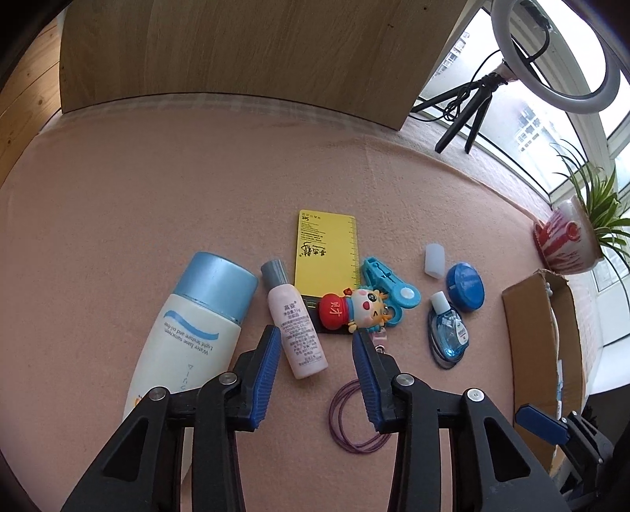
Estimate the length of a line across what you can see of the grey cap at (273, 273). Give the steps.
Real span: about 1.7 cm
Edges: (269, 260), (277, 285)
Apparent span = sqrt((277 - 269)^2 + (285 - 260)^2) = 26 px
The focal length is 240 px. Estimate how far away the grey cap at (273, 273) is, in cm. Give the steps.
Depth = focal length * real span / apparent span = 240 * 1.7 / 26 = 15.7 cm
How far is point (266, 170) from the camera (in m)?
0.20
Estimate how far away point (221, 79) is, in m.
0.22
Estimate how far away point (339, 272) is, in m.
0.17
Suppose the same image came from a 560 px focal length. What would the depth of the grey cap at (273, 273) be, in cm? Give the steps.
Depth = focal length * real span / apparent span = 560 * 1.7 / 26 = 36.6 cm
